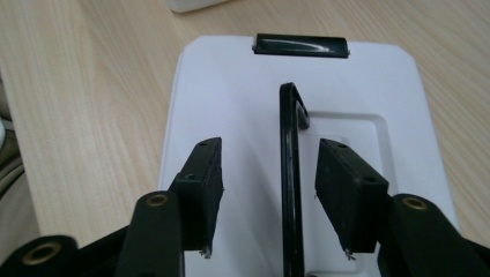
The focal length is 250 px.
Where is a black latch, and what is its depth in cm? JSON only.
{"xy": [301, 45], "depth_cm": 18.2}
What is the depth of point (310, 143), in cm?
16.5
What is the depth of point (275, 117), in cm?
16.7
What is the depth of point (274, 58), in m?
0.181
